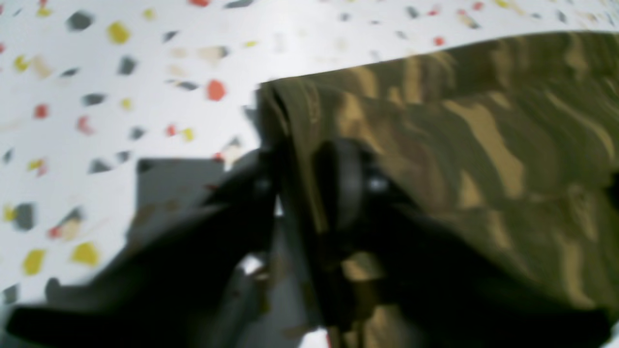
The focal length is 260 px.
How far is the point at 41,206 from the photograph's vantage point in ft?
0.432

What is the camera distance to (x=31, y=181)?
133 mm

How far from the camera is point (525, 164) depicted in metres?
0.150

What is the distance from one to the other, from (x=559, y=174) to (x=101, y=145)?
10.35 inches

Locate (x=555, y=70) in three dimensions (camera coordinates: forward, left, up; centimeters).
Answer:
(17.8, -16.6, 7.3)

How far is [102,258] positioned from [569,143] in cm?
27.3

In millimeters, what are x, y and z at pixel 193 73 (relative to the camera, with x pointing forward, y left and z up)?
(154, 71, 61)

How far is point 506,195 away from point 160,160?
0.189 meters

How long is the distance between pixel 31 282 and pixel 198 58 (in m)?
0.143

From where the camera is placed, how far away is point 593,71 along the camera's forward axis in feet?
0.599

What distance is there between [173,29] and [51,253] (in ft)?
0.454

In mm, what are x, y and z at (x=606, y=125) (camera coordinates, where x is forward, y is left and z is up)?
(169, -192, 34)

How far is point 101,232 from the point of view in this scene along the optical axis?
0.132 m

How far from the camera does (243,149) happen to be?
148mm

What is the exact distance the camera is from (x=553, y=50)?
0.175 meters

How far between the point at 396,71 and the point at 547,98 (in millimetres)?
110

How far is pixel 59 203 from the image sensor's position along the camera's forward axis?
133mm

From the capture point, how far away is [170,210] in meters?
0.138
